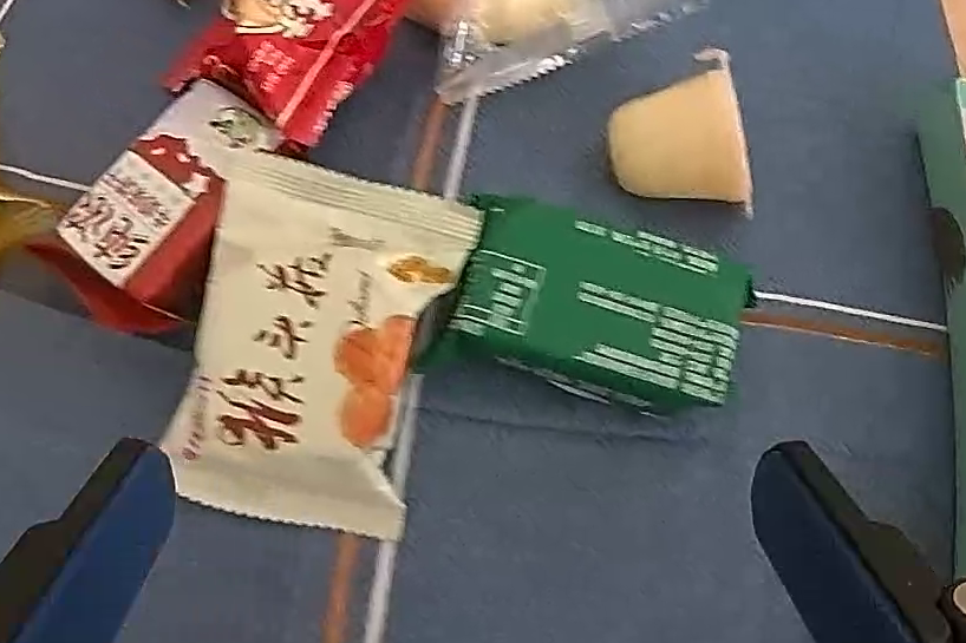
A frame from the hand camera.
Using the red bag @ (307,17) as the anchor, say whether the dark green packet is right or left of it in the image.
right
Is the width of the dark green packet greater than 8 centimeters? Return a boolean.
false
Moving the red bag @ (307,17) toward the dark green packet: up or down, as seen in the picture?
down
